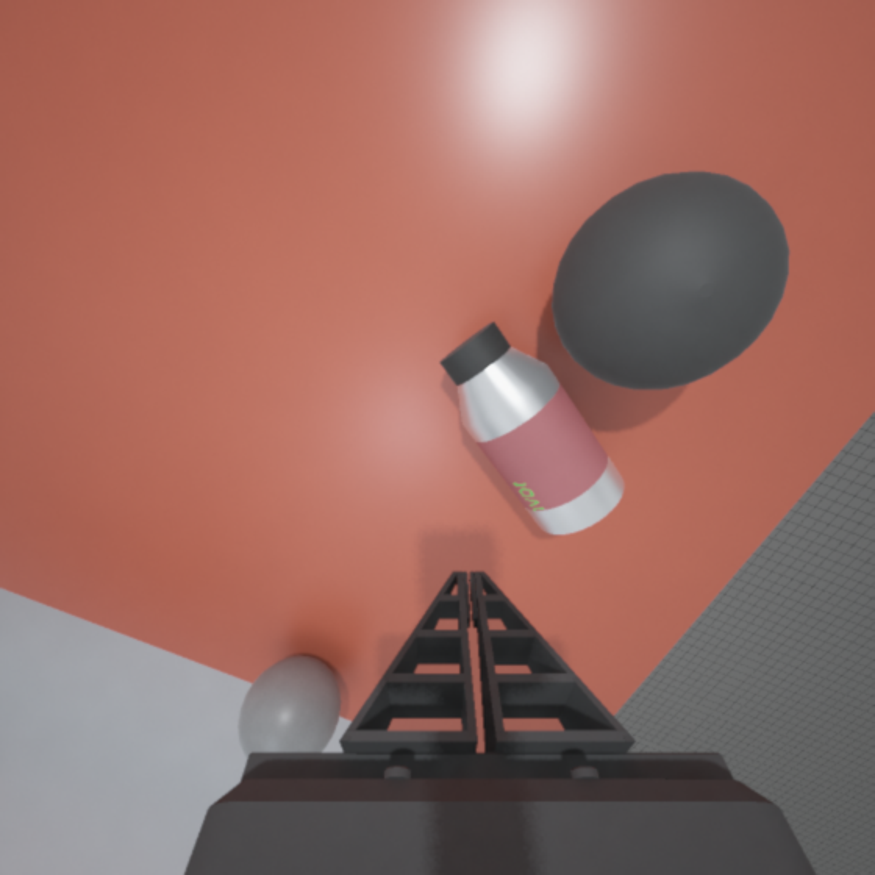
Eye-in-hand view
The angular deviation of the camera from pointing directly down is 22 deg.
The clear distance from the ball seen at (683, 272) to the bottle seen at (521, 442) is 1.1 centimetres.
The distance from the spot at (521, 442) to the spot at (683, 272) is 7.8 centimetres.
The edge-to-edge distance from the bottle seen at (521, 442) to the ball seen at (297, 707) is 19.1 centimetres.
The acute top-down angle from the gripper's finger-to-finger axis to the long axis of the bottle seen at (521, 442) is 53 deg.
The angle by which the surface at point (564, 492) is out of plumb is 90 deg.
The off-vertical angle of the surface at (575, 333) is 24 deg.
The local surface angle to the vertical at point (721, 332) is 67 deg.
